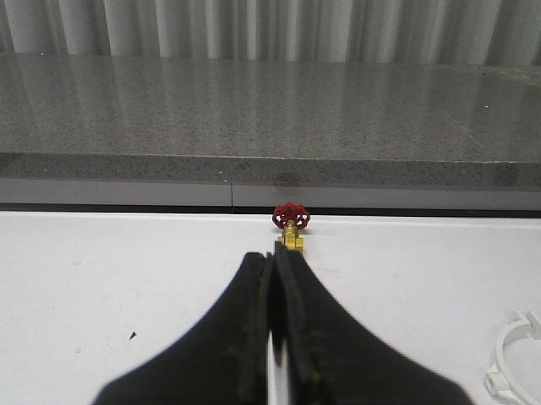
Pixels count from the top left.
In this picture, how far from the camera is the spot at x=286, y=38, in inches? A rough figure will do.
Approximately 41 inches.
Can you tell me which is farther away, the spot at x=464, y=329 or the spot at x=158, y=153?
The spot at x=158, y=153.
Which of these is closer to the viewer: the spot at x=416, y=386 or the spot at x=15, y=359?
The spot at x=416, y=386.
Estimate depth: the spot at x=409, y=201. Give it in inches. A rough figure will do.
Approximately 24 inches.
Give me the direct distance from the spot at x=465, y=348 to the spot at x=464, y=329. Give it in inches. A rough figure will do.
Approximately 1 inch.
